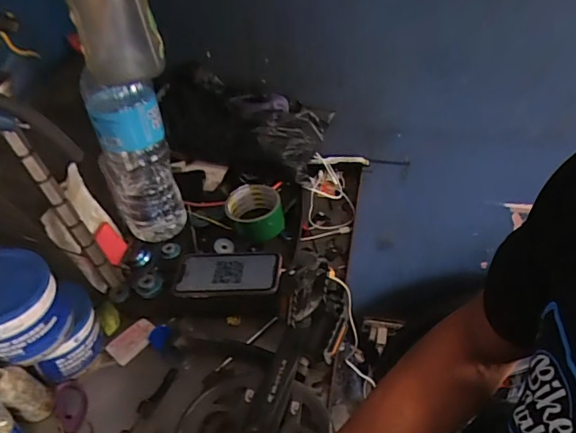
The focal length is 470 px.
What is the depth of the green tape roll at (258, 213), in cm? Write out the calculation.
Opposite edges: (225, 213), (284, 213)
Actual span parallel to the image plane ≈ 9.5 cm
Span in pixels = 284 − 225 = 59 px
Depth = focal length × actual span / span in pixels = 470 × 9.5 / 59 = 75.7 cm
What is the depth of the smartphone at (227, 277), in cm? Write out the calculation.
Opposite edges: (177, 275), (280, 273)
Actual span parallel to the image plane ≈ 15.1 cm
Span in pixels = √((280 − 177)² + (275 − 273)²) = 103 px
Depth = focal length × actual span / span in pixels = 470 × 15.1 / 103 = 68.9 cm
